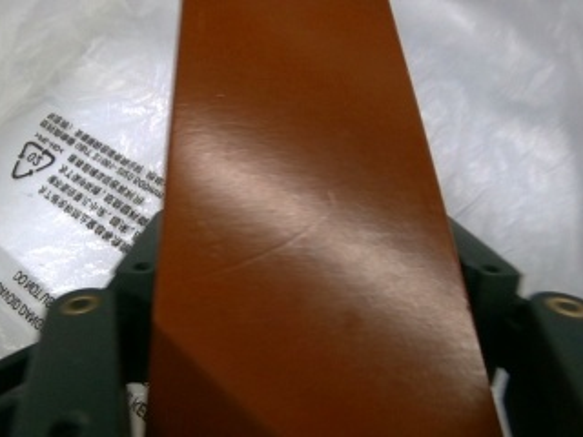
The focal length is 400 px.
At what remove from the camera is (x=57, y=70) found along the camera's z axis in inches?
6.23

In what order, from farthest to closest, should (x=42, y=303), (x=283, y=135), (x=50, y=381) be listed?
1. (x=42, y=303)
2. (x=283, y=135)
3. (x=50, y=381)

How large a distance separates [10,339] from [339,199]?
101 millimetres

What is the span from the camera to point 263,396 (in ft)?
0.200

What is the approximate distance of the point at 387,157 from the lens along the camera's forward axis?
0.276 ft

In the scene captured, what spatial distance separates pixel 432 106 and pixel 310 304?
0.104m

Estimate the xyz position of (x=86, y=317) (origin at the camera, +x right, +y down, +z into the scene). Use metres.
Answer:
(-0.034, 0.016, 0.063)

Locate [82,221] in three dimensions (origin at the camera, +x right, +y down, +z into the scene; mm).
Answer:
(-73, 1, 132)

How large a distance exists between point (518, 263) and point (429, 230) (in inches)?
2.24

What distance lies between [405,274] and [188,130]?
0.171 ft

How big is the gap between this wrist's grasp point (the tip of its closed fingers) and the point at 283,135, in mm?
37

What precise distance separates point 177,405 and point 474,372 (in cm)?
4.8

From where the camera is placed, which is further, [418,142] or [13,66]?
[13,66]

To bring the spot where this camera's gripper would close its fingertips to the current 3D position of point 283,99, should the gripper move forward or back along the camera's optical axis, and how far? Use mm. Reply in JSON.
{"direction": "back", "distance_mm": 24}

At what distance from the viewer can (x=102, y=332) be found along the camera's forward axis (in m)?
0.060

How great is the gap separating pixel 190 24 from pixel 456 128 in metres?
0.093

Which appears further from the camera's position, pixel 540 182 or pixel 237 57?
pixel 540 182

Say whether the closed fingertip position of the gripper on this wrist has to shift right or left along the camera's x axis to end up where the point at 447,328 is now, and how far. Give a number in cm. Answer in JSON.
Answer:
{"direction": "right", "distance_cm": 2.5}

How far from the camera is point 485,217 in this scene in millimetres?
125

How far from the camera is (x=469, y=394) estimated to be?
64 millimetres

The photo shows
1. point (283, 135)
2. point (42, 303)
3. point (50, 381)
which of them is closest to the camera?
point (50, 381)

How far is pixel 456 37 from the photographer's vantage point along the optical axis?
6.14 inches

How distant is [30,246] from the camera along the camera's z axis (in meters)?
0.129

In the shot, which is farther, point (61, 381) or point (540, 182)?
point (540, 182)

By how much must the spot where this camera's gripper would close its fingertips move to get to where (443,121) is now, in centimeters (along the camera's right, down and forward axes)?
(5.2, -4.0, 2.8)

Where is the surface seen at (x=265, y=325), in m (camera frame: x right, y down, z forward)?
(-0.005, 0.018, 0.066)

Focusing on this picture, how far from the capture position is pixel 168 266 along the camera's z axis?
0.069m
